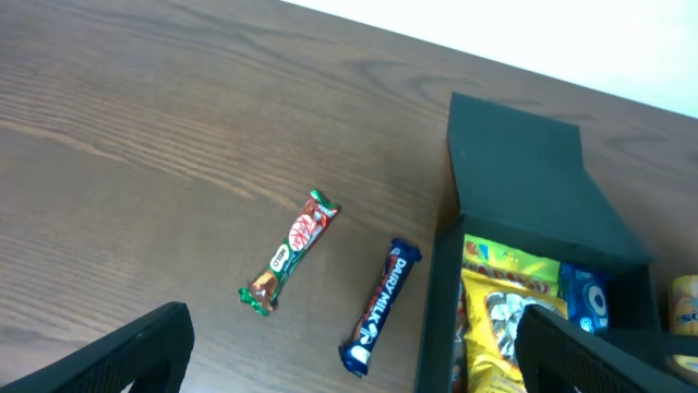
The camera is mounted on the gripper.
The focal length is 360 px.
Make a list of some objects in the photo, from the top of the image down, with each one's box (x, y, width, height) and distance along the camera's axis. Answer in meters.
dark green box: [416, 94, 245, 298], 0.464 m
red green chocolate bar: [239, 190, 100, 127], 0.344 m
green snack packet: [462, 235, 99, 61], 0.383 m
blue snack packet: [339, 238, 83, 139], 0.328 m
blue snack packet: [559, 264, 50, 69], 0.367 m
yellow snack packet: [461, 267, 106, 126], 0.325 m

